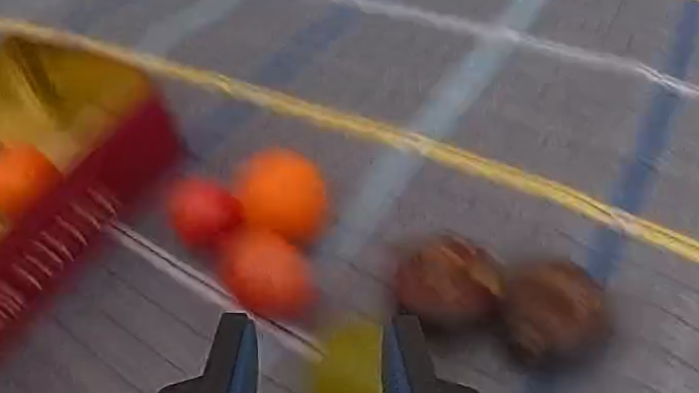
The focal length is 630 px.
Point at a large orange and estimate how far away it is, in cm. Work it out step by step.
Location: (280, 189)
Endpoints: (235, 174), (326, 209)
Size in pixels = √((326 − 235)² + (209 − 174)²) = 97 px
Real size ≈ 4.1 cm
Depth = focal length × real size / size in pixels = 630 × 4.1 / 97 = 26.6 cm
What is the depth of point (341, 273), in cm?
25.0
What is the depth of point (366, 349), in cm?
18.9
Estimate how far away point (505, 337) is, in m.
0.207
